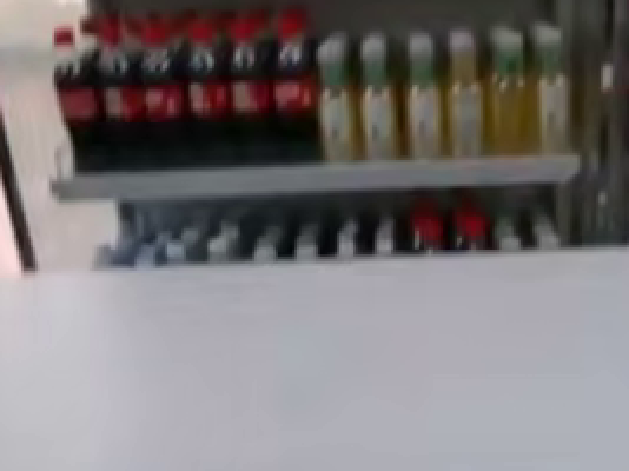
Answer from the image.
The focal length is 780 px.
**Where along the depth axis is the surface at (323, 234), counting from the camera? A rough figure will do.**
Approximately 1.5 m

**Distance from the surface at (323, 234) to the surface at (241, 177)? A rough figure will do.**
Approximately 0.2 m

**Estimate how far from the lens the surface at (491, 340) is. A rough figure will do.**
Approximately 0.5 m

